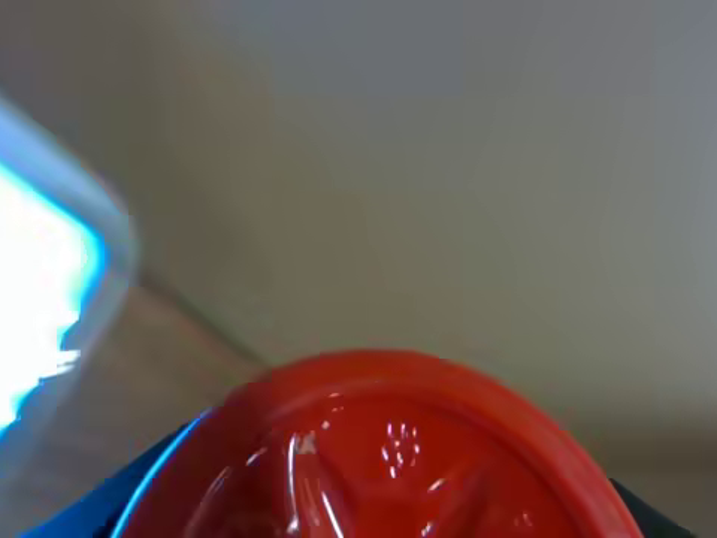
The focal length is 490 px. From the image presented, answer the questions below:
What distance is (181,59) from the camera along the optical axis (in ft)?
0.518

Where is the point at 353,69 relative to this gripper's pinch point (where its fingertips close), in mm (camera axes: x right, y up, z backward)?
(-2, 98, -60)

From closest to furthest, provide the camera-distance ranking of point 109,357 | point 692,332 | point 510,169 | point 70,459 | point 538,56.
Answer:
point 538,56
point 510,169
point 70,459
point 109,357
point 692,332

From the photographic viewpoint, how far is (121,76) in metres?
0.166

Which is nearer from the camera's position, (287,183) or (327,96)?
(327,96)

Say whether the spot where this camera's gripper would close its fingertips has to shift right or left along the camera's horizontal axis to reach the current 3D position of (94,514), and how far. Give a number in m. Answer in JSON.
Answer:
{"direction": "left", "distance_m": 0.033}

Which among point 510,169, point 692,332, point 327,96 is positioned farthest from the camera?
point 692,332

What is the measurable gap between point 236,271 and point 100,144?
0.099m

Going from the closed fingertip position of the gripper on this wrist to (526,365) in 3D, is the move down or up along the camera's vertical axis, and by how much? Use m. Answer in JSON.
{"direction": "down", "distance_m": 0.033}

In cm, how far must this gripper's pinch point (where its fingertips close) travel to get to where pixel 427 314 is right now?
20.2

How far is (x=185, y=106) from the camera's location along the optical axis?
175mm

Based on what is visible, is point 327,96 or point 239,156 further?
point 239,156

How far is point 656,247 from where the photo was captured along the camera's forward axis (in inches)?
8.51

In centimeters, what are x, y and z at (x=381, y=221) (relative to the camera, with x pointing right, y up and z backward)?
(1.1, 2.1, -22.1)

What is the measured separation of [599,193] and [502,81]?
2.75 inches

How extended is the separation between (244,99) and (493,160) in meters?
0.094

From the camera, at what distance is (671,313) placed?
26.2cm

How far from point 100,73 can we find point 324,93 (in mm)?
78

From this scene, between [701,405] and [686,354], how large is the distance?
0.102m

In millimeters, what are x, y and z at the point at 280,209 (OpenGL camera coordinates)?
(-36, 27, -222)

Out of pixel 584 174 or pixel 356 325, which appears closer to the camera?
pixel 584 174

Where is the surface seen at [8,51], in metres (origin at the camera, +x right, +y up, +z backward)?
(-0.119, 0.074, -0.164)

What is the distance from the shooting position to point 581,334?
29.4 cm

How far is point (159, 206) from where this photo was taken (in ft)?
0.748

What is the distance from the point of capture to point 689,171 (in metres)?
0.176

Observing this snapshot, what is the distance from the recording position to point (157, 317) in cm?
28.6

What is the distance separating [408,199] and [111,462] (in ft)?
0.643
